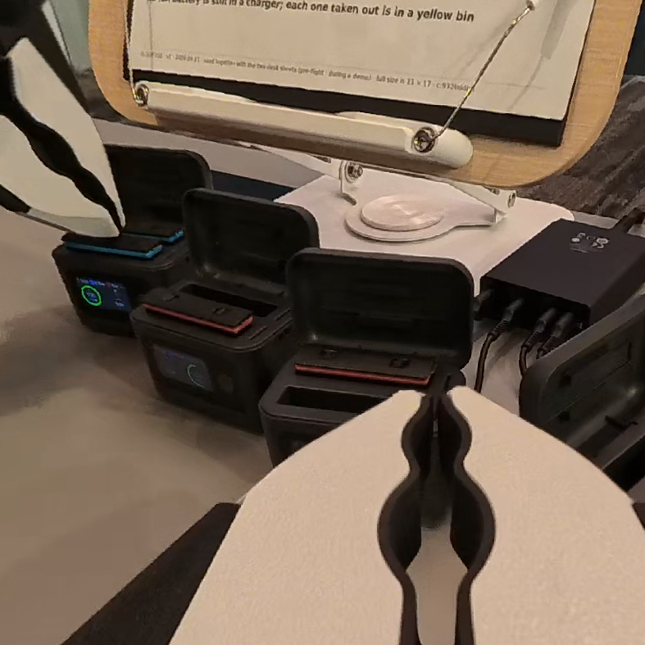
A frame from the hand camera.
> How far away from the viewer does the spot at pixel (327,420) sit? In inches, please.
Roughly 10 inches.
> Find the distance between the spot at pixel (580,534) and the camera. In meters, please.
The depth is 0.08 meters.
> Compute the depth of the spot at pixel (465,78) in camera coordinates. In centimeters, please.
I'd estimate 33 centimeters.
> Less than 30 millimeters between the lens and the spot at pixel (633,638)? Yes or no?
no
